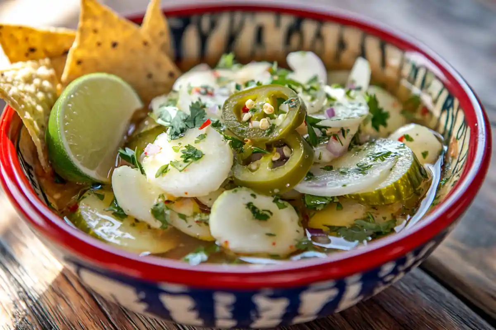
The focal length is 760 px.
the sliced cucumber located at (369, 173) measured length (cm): 4.5
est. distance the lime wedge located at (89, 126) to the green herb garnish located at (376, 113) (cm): 11.6
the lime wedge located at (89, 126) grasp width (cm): 2.9
